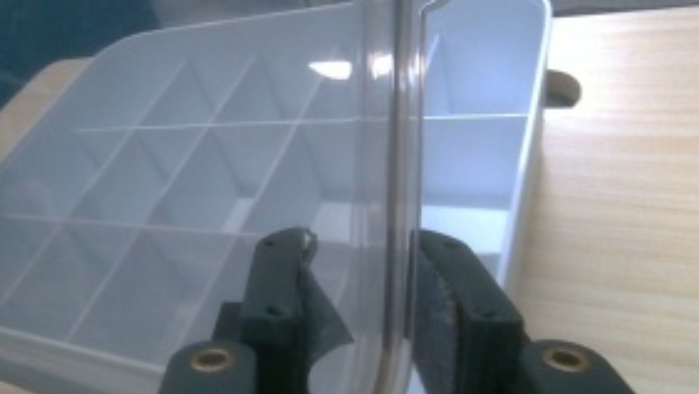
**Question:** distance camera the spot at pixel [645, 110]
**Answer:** about 32.1 centimetres

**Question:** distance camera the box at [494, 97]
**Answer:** about 33.9 centimetres

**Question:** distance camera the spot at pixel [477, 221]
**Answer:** about 30.0 centimetres

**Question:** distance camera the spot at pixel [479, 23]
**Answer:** about 32.5 centimetres

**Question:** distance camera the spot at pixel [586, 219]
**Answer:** about 28.2 centimetres

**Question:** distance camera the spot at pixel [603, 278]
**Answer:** about 25.7 centimetres

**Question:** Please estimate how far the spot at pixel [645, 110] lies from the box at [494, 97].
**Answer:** about 8.2 centimetres

